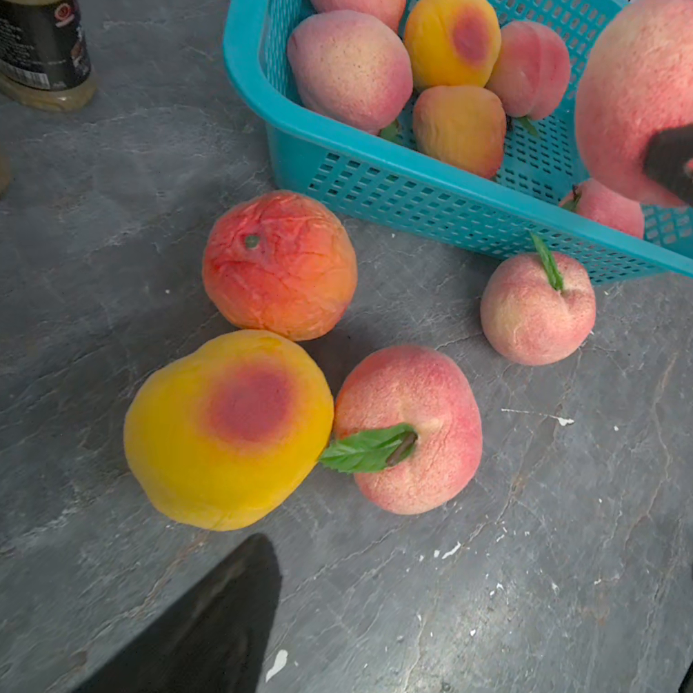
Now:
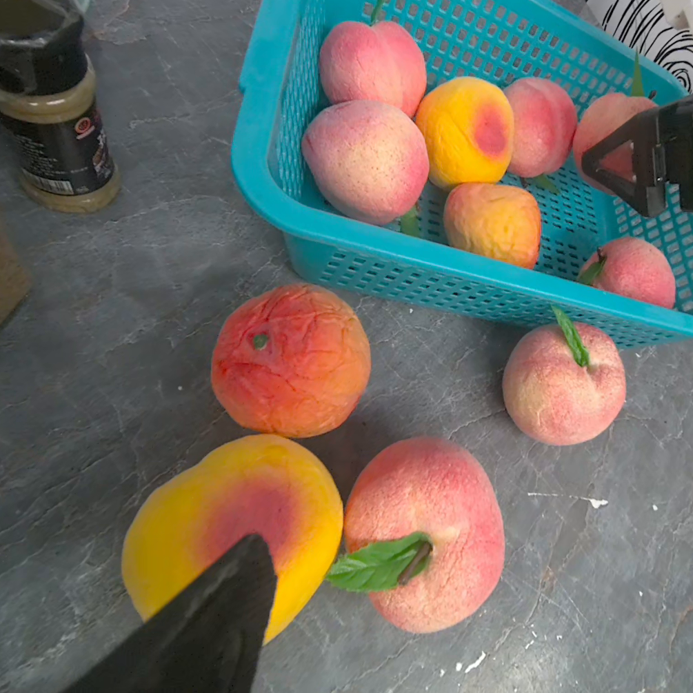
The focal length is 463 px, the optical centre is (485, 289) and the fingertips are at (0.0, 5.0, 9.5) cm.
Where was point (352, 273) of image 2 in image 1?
[343, 180]
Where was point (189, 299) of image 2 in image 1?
[173, 207]
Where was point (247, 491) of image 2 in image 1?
[245, 373]
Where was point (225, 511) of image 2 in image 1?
[226, 388]
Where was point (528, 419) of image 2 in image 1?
[505, 338]
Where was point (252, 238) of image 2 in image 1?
[234, 152]
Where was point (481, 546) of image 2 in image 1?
[462, 437]
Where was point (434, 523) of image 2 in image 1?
[419, 415]
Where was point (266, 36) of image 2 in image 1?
out of view
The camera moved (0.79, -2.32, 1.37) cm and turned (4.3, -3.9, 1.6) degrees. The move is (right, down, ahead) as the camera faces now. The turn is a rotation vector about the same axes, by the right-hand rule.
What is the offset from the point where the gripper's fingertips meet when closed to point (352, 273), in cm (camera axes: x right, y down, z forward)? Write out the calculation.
Same point in image 1: (343, 180)
Lens distortion: small, but non-square pixels can throw off triangulation
Depth by eye ≈ 26.7 cm
Right of the camera = (x − centre x) × depth / focal length = (352 − 485) × 26.7 / 463 = -7.7 cm
Down from the camera = (y − centre y) × depth / focal length = (273 − 289) × 26.7 / 463 = -0.9 cm
From the fingertips = (right, down, depth) − fingertips = (-7.7, -0.9, 26.7) − (0.0, 5.0, 9.5) = (-7.7, -5.9, 17.2) cm
Is that point where the fingertips would close? no
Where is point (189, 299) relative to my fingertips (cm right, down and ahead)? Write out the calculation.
Same point in image 1: (173, 207)
Lens distortion: small, but non-square pixels can throw off triangulation
Depth by eye ≈ 25.5 cm
Right of the camera = (x − centre x) × depth / focal length = (189 − 485) × 25.5 / 463 = -16.3 cm
Down from the camera = (y − centre y) × depth / focal length = (299 − 289) × 25.5 / 463 = 0.6 cm
From the fingertips = (right, down, depth) − fingertips = (-16.3, 0.6, 25.5) − (0.0, 5.0, 9.5) = (-16.3, -4.4, 16.0) cm
Is that point where the fingertips would close? no
